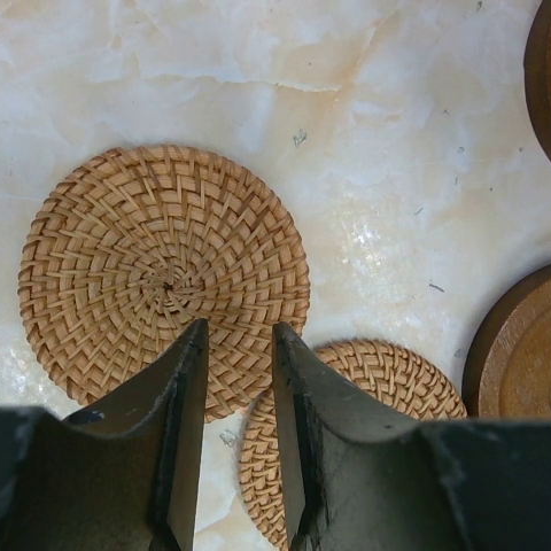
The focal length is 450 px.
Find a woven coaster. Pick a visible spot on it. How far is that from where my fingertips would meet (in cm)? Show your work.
Where the fingertips would meet: pixel (240, 334), depth ≈ 14.9 cm
Woven coaster: pixel (156, 238), depth ≈ 16.3 cm
Ahead = object depth - fingertip depth = 16.3 - 14.9 = 1.4 cm
Right of the fingertips ≈ -3.0 cm
Down from the fingertips ≈ -3.3 cm
Straight-line distance = sqrt(ahead^2 + right^2 + down^2) = sqrt(1.4^2 + (-3.0)^2 + (-3.3)^2) = 4.7 cm
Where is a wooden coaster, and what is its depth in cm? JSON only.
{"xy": [532, 366], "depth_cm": 18.4}
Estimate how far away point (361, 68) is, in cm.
16.9
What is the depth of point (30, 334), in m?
0.163
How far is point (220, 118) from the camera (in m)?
0.166
